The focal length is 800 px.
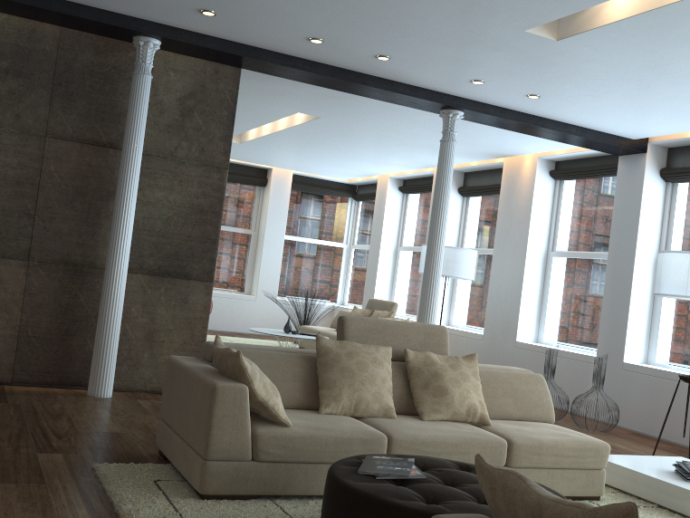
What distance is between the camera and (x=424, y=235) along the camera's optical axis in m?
13.1

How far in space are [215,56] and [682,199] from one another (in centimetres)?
509

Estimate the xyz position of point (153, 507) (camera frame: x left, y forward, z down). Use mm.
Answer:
(873, 3648, 1133)

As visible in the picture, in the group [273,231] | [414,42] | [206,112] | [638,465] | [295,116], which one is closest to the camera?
[638,465]

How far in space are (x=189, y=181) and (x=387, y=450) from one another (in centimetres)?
346

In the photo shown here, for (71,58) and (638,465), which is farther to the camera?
(71,58)

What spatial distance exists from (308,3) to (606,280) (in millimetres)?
5024

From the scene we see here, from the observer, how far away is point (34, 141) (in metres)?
6.33

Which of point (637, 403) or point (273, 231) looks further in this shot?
point (273, 231)

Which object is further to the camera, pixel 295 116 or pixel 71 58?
pixel 295 116

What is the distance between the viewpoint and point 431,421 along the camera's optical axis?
15.7 ft

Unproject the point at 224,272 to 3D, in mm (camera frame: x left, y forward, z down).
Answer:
(2178, 14404, 236)

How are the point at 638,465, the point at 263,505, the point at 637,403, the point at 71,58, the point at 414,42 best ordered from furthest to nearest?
1. the point at 637,403
2. the point at 71,58
3. the point at 414,42
4. the point at 638,465
5. the point at 263,505

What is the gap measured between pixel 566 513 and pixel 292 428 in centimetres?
245

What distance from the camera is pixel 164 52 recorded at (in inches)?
266

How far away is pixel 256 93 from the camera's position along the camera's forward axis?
8.43 m

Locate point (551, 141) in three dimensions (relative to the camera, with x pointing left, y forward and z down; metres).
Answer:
(-2.32, 9.08, -1.32)

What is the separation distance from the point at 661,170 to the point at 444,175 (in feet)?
8.57

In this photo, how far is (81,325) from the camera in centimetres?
653

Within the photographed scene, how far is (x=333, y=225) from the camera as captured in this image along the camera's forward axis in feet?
50.3

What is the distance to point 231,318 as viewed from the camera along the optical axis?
14140 millimetres

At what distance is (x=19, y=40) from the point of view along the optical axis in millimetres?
6256

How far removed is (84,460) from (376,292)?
9481mm
